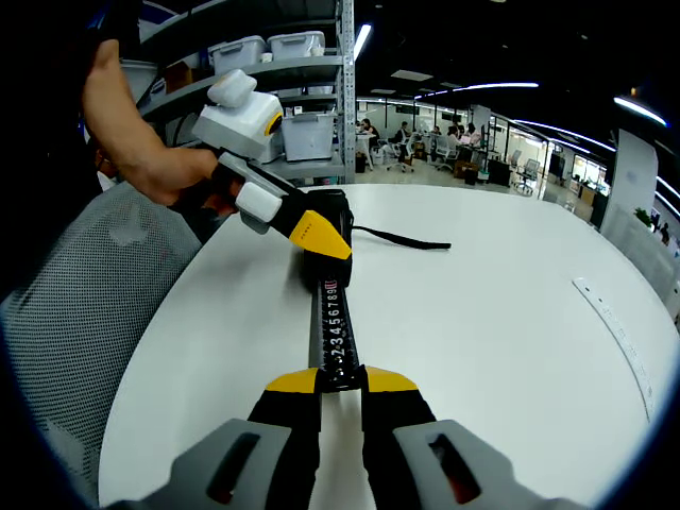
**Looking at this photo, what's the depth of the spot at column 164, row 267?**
24.6 centimetres

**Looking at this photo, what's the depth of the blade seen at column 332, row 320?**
14.9 centimetres

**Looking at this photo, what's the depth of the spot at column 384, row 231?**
33.2 centimetres

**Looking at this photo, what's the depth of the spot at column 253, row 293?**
22.0 centimetres

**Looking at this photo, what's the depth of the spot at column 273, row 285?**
23.1 centimetres

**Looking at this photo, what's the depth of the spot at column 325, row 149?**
108.2 centimetres

